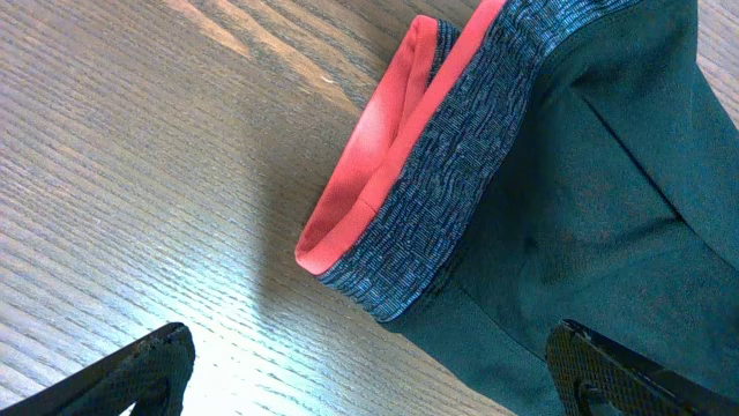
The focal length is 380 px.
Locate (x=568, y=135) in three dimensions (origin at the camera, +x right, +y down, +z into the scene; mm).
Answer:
(92, -34, 175)

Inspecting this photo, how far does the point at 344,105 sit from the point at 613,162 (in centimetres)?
13.3

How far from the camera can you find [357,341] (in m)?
0.18

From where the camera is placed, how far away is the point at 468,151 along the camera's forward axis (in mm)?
157

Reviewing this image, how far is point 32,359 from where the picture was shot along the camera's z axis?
0.16 m

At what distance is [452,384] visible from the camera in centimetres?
18.4

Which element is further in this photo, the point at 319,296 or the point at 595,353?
the point at 319,296

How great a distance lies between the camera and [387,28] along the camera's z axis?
19.1 centimetres

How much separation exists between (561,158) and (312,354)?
148mm

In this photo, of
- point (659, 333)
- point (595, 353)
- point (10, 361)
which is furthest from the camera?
point (659, 333)

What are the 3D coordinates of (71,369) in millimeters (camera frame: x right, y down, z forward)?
(-129, 69, 159)

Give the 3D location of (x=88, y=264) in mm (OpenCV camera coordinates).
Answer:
(-125, 24, 163)

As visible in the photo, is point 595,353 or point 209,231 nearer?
point 595,353

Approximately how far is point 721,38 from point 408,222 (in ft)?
0.77

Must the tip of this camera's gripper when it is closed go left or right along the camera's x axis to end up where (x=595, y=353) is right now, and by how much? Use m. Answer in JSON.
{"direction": "right", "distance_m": 0.046}

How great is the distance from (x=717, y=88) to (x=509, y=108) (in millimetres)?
160

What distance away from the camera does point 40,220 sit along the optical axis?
6.34 inches

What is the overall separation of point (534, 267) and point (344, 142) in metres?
0.11

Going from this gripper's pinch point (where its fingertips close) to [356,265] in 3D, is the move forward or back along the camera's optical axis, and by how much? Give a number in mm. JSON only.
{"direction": "forward", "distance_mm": 49}

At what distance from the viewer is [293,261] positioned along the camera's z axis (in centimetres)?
17.6

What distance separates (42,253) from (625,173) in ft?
0.88

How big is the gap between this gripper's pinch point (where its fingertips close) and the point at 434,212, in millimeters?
72

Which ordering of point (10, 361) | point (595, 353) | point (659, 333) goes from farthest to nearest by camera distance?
1. point (659, 333)
2. point (10, 361)
3. point (595, 353)

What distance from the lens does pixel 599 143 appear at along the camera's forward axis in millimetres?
178

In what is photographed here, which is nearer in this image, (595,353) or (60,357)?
(595,353)

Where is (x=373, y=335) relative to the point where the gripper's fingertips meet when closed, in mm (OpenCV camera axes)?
(1, 27, 85)

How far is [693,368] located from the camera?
19.2cm
